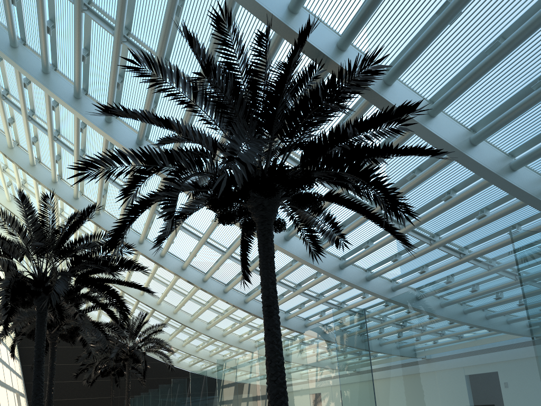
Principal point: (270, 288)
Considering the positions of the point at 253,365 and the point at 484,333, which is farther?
the point at 253,365

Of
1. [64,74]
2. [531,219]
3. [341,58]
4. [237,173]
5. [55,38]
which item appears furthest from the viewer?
[64,74]

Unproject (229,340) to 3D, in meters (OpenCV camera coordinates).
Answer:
(-2.20, 2.76, 24.70)

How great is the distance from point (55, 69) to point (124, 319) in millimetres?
7011

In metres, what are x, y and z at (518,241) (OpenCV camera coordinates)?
(1.97, -0.38, 3.67)

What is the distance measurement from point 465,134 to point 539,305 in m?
5.61

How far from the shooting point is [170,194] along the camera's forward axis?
5124 mm

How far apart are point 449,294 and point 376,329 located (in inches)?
53.5

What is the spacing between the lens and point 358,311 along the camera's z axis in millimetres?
6335

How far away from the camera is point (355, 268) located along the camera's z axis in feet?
46.1

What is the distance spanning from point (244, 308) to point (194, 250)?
3697 mm

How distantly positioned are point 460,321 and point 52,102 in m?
12.9

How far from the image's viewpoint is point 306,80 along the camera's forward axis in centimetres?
741

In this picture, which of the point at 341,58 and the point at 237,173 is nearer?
the point at 237,173

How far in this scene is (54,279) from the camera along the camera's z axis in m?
9.12

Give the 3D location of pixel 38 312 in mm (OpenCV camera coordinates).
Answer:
(-5319, 548, 10551)

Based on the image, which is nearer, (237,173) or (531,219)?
(237,173)

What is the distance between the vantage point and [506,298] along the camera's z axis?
4.27m

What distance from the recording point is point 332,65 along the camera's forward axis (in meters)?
7.48

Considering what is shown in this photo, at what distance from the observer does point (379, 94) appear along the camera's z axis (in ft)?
25.0

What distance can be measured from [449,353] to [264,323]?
2.50 m

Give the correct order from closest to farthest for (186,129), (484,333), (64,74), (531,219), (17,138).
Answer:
(484,333) → (186,129) → (531,219) → (64,74) → (17,138)

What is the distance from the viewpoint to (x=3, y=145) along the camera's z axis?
55.5 ft
